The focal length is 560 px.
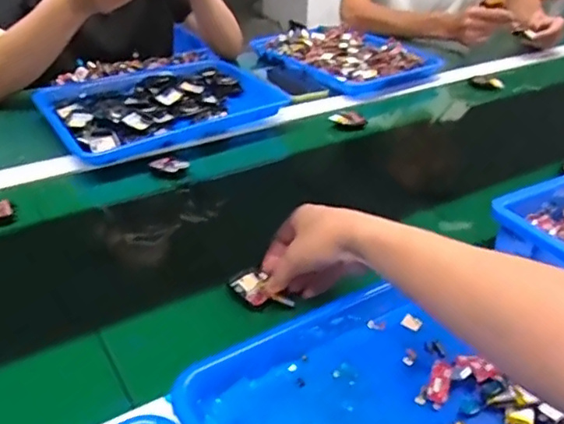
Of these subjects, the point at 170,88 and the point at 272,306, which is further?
the point at 170,88

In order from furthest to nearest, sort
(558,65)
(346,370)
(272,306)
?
(558,65)
(272,306)
(346,370)

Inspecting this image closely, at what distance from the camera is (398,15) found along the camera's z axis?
1.156m

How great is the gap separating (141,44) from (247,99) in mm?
264

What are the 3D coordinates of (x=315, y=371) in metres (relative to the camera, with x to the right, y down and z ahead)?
(0.027, 0.129, 0.459)

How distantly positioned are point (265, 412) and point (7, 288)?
973 mm

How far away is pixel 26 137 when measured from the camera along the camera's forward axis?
935 millimetres

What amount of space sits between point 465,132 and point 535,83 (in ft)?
0.530

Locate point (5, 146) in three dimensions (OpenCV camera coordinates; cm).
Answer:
(-45.1, -10.6, 92.4)

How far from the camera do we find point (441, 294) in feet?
1.327

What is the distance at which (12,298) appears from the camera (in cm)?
121.7

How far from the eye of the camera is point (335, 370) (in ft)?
1.511

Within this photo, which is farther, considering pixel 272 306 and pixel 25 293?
pixel 25 293

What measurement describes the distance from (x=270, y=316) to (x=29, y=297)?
901mm

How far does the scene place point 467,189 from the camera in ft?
4.084

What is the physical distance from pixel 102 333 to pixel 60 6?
522mm

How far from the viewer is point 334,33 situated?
1157 mm

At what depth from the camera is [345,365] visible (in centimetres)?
46.4

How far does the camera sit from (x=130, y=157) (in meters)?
0.743

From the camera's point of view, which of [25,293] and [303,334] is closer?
[303,334]

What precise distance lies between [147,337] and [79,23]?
528 millimetres

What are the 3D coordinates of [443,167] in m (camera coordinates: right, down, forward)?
(0.360, -0.098, 1.259)

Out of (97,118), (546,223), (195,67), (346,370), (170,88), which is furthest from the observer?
(195,67)
